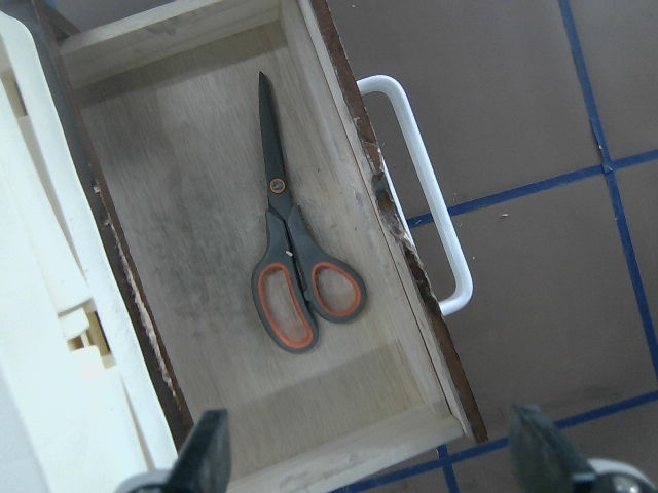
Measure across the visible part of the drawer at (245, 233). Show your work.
Physical size ≈ 16.2 cm
Opposite edges: (117, 279), (385, 185)
Apparent size = √((385 − 117)² + (279 − 185)²) = 284 px
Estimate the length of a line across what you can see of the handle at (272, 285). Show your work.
Physical size ≈ 3.3 cm
Opposite edges: (252, 292), (297, 278)
Apparent size = √((297 − 252)² + (292 − 278)²) = 47 px
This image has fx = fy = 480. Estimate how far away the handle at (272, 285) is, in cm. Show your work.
Depth = focal length × physical size ÷ apparent size = 480 × 3.3 ÷ 47 = 33.7 cm
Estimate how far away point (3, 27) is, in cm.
22.1
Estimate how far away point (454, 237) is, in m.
0.317
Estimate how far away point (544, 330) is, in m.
0.480
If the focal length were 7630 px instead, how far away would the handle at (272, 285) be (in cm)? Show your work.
Depth = focal length × physical size ÷ apparent size = 7630 × 3.3 ÷ 47 = 535.7 cm
